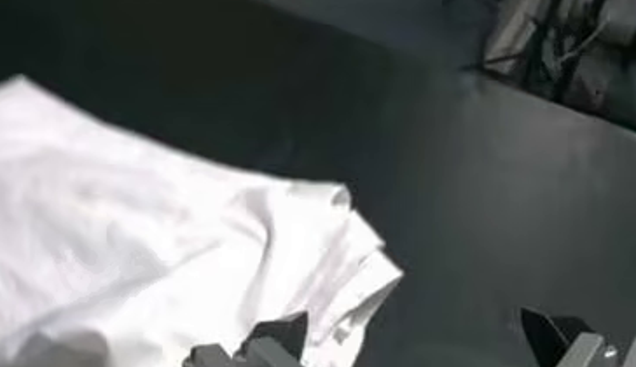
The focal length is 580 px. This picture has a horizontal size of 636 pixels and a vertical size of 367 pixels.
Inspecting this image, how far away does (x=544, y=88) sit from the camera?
2350 millimetres

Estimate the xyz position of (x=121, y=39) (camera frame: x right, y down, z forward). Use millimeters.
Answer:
(-173, -129, 538)

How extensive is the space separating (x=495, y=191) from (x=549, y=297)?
4.35 inches

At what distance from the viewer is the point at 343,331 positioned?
29.2 centimetres

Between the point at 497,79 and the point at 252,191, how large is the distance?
236.8cm

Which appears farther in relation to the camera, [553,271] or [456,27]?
[456,27]

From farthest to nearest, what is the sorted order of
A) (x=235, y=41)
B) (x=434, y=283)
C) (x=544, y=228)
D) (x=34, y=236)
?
(x=235, y=41) > (x=544, y=228) > (x=434, y=283) > (x=34, y=236)

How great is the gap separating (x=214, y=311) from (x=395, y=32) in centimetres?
271.2

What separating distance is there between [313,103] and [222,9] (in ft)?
0.62

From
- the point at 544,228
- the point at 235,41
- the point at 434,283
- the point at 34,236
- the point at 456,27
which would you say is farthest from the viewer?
the point at 456,27

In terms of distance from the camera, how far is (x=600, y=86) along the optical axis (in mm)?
2607

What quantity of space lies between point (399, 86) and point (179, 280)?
35.0 centimetres

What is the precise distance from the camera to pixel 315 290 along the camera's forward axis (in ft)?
0.99

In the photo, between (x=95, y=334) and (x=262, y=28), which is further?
(x=262, y=28)

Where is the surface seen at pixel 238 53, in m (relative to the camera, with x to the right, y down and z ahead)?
(-0.073, -0.123, 0.556)

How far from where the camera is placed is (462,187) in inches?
17.47

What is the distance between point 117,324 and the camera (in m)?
0.24

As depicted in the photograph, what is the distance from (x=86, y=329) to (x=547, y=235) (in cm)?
31.8

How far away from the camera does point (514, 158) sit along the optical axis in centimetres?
49.1

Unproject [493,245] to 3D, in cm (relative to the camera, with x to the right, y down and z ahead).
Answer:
(12.5, 4.4, 39.6)

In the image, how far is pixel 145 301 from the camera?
256 mm

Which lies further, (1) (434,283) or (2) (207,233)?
(1) (434,283)

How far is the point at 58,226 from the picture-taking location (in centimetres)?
30.4
